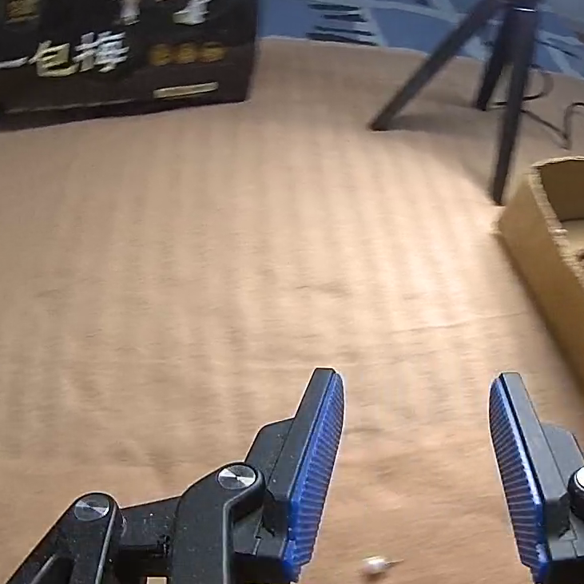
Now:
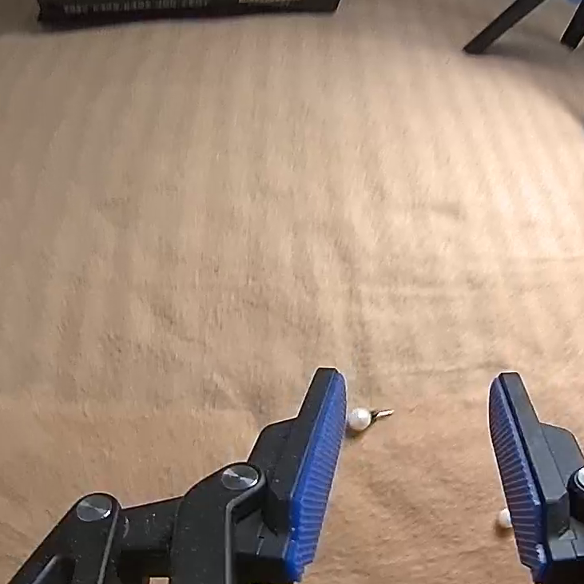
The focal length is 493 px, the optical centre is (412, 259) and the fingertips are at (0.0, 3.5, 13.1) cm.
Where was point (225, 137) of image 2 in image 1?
[140, 232]
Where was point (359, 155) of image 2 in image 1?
[253, 243]
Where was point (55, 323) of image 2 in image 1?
[2, 393]
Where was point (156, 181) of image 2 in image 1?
[81, 274]
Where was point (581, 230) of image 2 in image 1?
[467, 297]
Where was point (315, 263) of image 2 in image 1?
[208, 343]
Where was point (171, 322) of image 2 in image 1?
[91, 394]
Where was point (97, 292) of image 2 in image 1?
[35, 368]
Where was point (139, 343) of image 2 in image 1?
[66, 412]
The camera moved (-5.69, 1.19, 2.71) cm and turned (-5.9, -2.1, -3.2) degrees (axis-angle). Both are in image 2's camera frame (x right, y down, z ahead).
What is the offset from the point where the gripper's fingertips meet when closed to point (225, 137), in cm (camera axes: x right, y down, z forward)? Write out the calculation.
Match in image 1: (140, 232)
Lens distortion: too large to triangulate
Estimated depth ≈ 24.8 cm
Right of the camera ≈ -10.2 cm
Down from the camera ≈ -6.6 cm
Offset = (right, down, depth) − fingertips = (-10.2, -6.6, 24.8) − (0.0, 3.5, 13.1) = (-10.2, -10.1, 11.7) cm
Between the fingers? no
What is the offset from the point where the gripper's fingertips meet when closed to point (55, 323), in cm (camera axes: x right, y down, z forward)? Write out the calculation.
Match in image 1: (2, 393)
Lens distortion: too large to triangulate
Estimated depth ≈ 17.0 cm
Right of the camera ≈ -15.4 cm
Down from the camera ≈ 2.8 cm
Offset = (right, down, depth) − fingertips = (-15.4, 2.8, 17.0) − (0.0, 3.5, 13.1) = (-15.4, -0.7, 3.9) cm
Between the fingers? no
